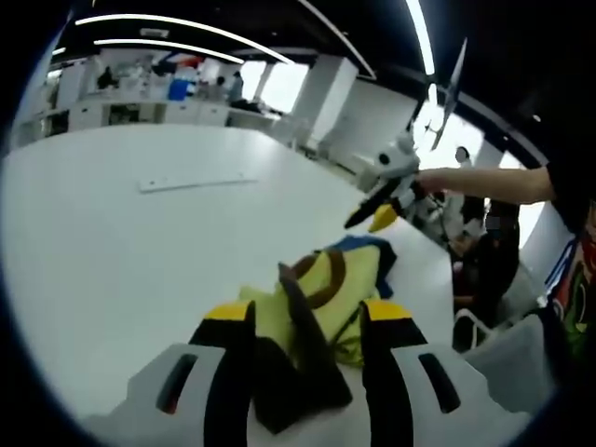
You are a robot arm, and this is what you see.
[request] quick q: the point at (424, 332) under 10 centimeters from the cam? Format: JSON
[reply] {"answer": false}
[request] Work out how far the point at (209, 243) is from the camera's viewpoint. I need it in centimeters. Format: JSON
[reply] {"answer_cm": 24.6}
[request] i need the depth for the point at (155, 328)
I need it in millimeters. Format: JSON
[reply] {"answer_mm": 123}
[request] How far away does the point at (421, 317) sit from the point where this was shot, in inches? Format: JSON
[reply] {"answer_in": 10.7}
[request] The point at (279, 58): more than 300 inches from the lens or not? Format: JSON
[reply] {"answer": false}
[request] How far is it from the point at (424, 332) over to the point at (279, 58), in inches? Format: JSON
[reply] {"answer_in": 238.3}
